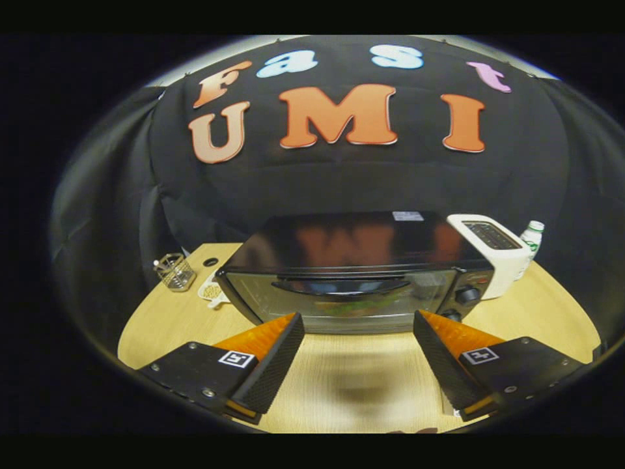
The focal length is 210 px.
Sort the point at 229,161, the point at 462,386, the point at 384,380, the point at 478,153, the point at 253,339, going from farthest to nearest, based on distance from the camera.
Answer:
1. the point at 229,161
2. the point at 478,153
3. the point at 384,380
4. the point at 253,339
5. the point at 462,386

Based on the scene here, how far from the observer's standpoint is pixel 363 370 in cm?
26.6

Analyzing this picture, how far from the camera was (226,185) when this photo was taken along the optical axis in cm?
78.3

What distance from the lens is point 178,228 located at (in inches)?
38.63

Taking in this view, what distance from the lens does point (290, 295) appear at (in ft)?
0.888

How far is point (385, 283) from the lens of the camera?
0.746 feet

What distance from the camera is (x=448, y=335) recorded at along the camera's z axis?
0.290ft

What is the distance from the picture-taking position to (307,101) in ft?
1.829

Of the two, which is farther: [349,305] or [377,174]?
[377,174]

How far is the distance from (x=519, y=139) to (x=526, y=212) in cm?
35.9

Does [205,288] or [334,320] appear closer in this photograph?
[334,320]

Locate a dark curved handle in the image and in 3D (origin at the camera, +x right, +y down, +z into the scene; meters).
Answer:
(340, 286), at (0.031, 0.068, 0.235)

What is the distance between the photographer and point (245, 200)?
79.8cm

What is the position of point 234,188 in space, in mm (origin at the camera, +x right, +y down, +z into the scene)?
(-310, -203, 781)

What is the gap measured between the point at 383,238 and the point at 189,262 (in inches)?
27.82

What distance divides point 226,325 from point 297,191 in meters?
0.527

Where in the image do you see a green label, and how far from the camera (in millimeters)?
(531, 236), 299 millimeters

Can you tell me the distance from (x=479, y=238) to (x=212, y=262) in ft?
2.543

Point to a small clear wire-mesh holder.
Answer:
[175, 271]

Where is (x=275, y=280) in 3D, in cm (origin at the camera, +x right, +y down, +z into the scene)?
(-4.8, 6.5, 26.0)
